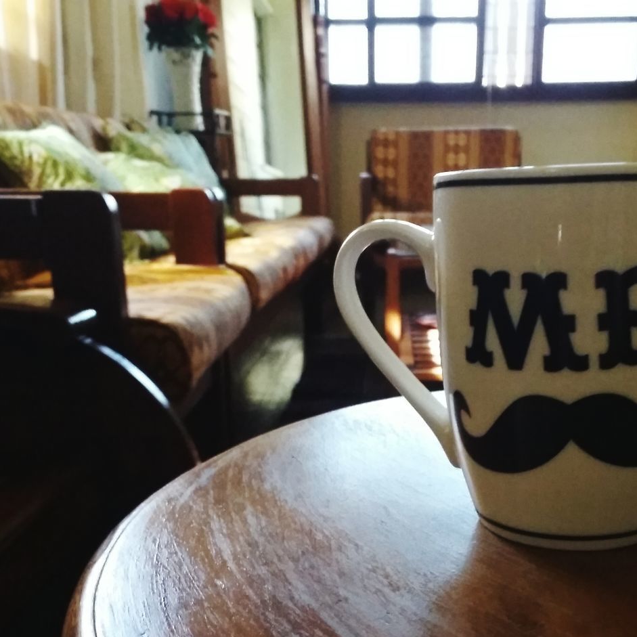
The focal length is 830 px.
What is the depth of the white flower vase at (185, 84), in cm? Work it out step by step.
Edges: (182, 48), (183, 130)
True size ≈ 28.4 cm
Apparent size = √((183 − 182)² + (130 − 48)²) = 82 px
Distance = focal length × true size / apparent size = 830 × 28.4 / 82 = 287.5 cm
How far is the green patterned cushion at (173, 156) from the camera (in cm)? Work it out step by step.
Edges: (109, 136), (219, 182)
True size ≈ 34.8 cm
Apparent size = √((219 − 109)² + (182 − 136)²) = 119 px
Distance = focal length × true size / apparent size = 830 × 34.8 / 119 = 242.7 cm
